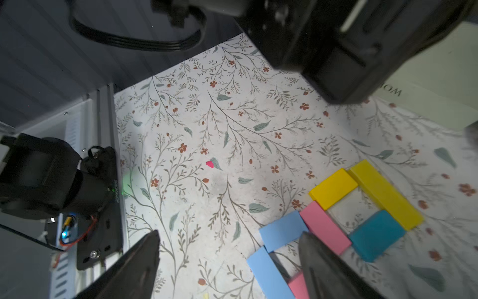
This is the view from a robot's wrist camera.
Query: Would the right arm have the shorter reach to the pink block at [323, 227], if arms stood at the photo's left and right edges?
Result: yes
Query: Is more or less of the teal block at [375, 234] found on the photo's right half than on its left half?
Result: more
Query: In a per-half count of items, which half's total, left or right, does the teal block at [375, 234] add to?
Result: right
